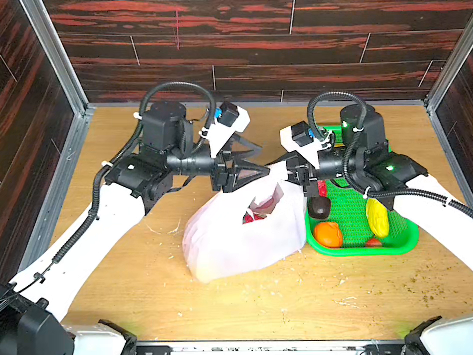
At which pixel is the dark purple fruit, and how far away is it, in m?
(319, 208), 0.925 m
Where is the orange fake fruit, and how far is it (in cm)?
(329, 234), 86.7 cm
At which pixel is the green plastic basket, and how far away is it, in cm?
(356, 224), 94.0 cm
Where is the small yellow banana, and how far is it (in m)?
(379, 224), 0.897 m
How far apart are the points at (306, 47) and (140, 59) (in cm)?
49.6
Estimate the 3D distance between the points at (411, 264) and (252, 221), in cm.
46.5
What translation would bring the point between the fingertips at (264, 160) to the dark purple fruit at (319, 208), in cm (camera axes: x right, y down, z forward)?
15.5, 13.4, 25.3
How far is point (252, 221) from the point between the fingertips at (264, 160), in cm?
11.7
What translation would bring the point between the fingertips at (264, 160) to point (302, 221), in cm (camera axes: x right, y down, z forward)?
8.2, 12.9, 7.7
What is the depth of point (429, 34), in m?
1.05
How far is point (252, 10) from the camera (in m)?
0.97
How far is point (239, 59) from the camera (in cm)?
110.0
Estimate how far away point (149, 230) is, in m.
0.95
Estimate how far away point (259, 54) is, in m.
1.09
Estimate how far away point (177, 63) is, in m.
1.11
